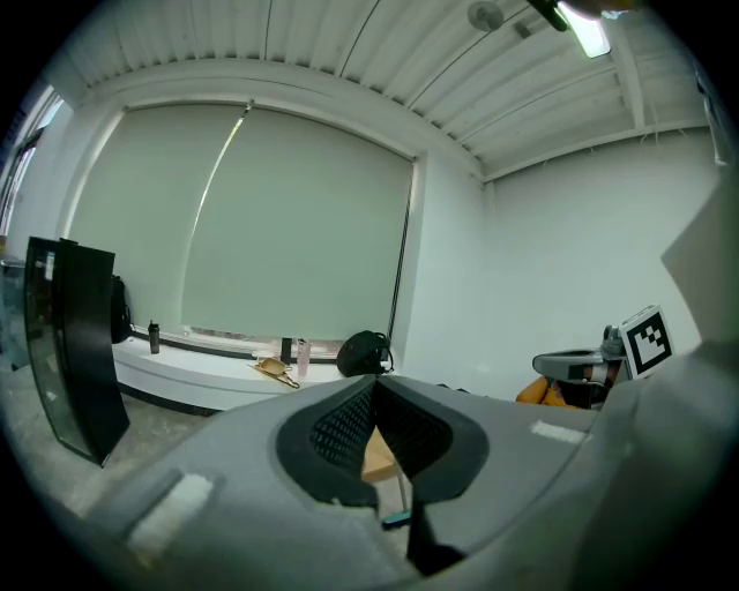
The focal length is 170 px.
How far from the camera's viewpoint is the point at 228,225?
3.256 feet

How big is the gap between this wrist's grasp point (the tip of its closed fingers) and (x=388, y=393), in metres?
0.02

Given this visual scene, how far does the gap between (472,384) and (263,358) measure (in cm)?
214.2

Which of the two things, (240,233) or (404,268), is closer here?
(240,233)

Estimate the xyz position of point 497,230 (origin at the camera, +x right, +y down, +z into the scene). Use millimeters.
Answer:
(1474, -721, 1749)

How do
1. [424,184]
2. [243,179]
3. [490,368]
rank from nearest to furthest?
1. [243,179]
2. [424,184]
3. [490,368]

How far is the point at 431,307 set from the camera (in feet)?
4.92

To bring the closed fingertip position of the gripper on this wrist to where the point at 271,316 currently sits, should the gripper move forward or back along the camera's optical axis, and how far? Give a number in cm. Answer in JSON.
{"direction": "forward", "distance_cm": 105.8}

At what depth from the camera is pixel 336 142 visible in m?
1.27

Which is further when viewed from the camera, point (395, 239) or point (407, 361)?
point (395, 239)

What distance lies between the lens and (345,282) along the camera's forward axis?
1.40 meters

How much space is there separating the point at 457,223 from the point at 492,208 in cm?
69.3

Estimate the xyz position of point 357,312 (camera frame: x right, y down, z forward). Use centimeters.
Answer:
(-12.4, 17.7, 145.9)

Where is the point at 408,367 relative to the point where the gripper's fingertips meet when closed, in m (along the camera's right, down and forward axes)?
(0.303, 0.608, 1.311)

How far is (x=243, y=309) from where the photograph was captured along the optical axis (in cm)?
107.6

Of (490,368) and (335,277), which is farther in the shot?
(490,368)

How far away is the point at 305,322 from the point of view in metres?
1.28

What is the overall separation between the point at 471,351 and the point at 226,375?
229.0 cm

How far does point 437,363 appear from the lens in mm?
1568

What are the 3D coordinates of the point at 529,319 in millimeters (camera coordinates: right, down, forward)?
(1524, 272, 1349)

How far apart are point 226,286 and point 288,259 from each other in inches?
19.10

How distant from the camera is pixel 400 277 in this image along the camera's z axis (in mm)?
1620

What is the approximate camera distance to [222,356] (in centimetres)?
106.4

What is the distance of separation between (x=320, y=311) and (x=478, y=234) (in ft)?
6.18

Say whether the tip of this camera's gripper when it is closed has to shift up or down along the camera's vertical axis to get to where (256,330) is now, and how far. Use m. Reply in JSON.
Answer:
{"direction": "down", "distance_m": 0.235}

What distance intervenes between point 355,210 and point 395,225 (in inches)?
16.17

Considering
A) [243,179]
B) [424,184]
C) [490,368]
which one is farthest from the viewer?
[490,368]
